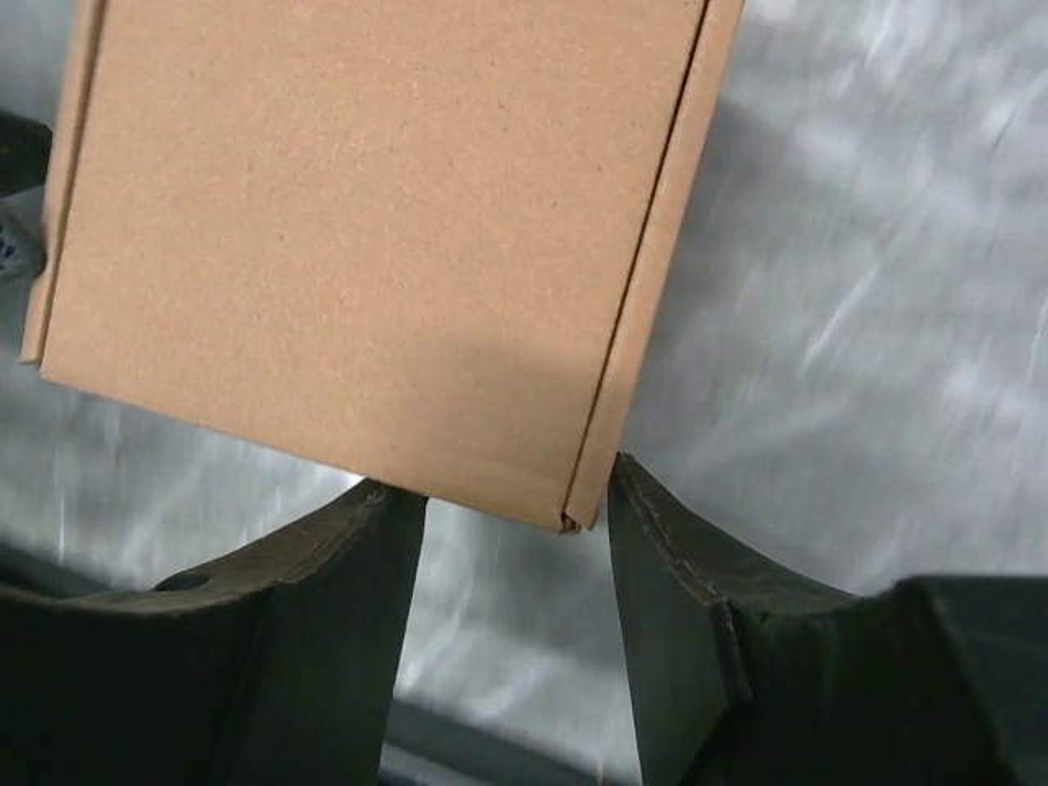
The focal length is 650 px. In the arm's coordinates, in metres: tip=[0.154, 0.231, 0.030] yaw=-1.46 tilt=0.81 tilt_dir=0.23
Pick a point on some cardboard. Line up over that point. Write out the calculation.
Cardboard: at (362, 236)
Where the gripper would land: (513, 469)
Error right in the image ≈ -0.019 m
Error up in the image ≈ 0.047 m
Image right, in the arm's axes = (cos(yaw), sin(yaw)) = (cos(-1.46), sin(-1.46)) = (0.111, -0.994)
Image up, in the arm's axes = (-sin(yaw), cos(yaw)) = (0.994, 0.111)
Move = error right × image right + error up × image up = -0.019 × (0.111, -0.994) + 0.047 × (0.994, 0.111) = (0.045, 0.024) m
Goal = tip + move = (0.154, 0.231) + (0.045, 0.024) = (0.199, 0.255) m
Length of the move = √(0.045² + 0.024²) = 0.051 m
Lined up before the move (within 0.02 m)? 0.051 ≥ 0.02, so no
